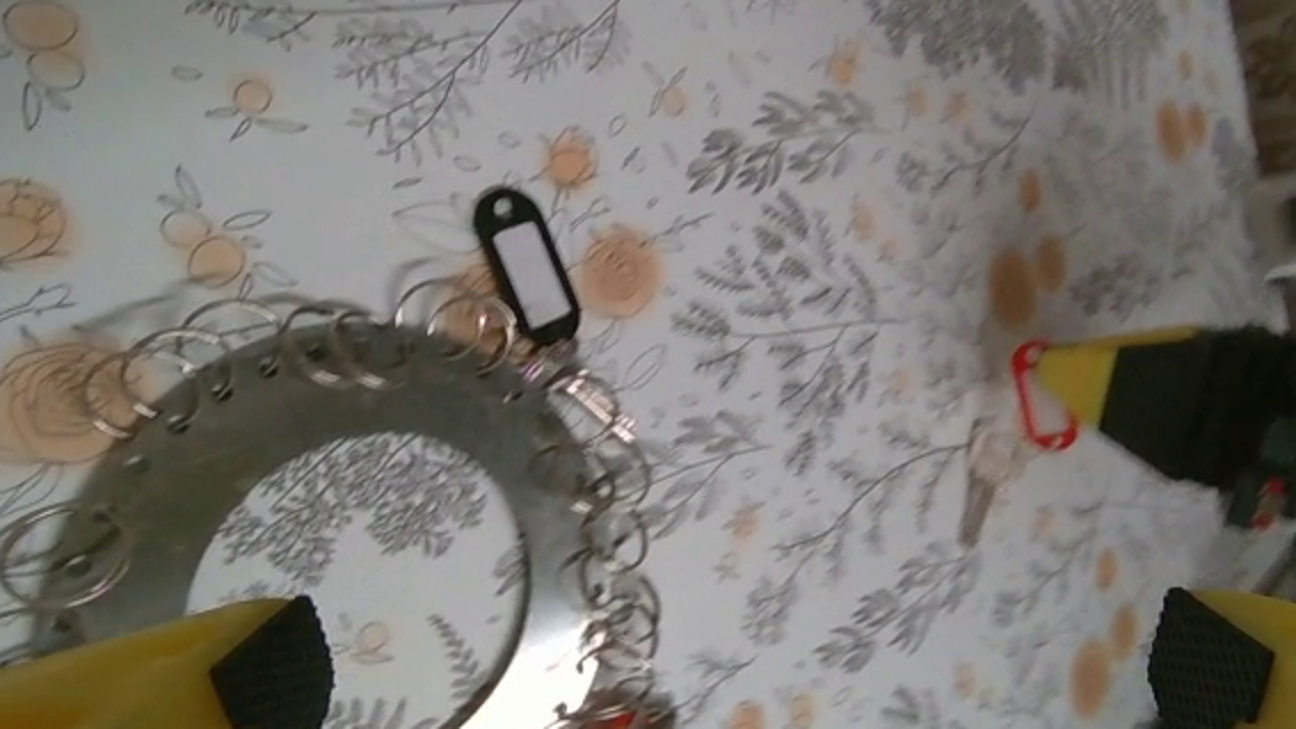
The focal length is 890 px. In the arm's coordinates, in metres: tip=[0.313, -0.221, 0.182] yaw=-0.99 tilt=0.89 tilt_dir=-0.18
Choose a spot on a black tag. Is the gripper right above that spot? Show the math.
Black tag: pixel (524, 259)
Where the gripper would land: (305, 528)
Offset right in the picture ≈ 0.055 m
Offset up in the picture ≈ 0.074 m
Picture right, in the arm's axes = (cos(yaw), sin(yaw)) = (cos(-0.99), sin(-0.99)) = (0.549, -0.836)
Picture up, in the arm's axes = (-sin(yaw), cos(yaw)) = (0.836, 0.549)
Move = offset right × picture right + offset up × picture up = 0.055 × (0.549, -0.836) + 0.074 × (0.836, 0.549) = (0.092, -0.005) m
New position = tip + move = (0.313, -0.221) + (0.092, -0.005) = (0.405, -0.226) m
Distance to move = √(0.092² + (-0.005)²) = 0.092 m
Lined up (within 0.02 m)? 0.092 ≥ 0.02, so no
